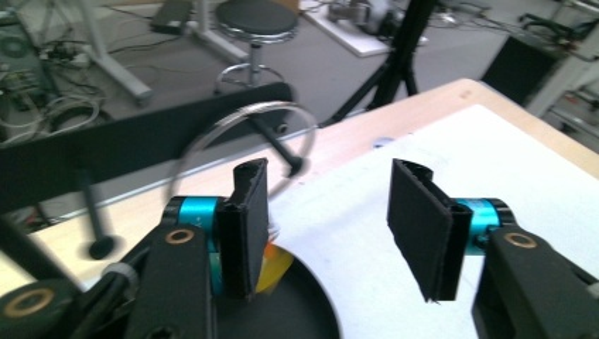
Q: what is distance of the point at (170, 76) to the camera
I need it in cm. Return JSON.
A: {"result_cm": 157.1}
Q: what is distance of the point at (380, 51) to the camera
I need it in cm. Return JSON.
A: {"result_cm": 216.1}
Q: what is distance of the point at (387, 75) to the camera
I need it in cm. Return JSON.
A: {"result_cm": 139.5}
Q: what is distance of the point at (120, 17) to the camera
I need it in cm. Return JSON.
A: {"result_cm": 191.8}
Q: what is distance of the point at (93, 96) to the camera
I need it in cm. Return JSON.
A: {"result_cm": 135.2}
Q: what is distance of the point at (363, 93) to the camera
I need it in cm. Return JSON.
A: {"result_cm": 143.3}
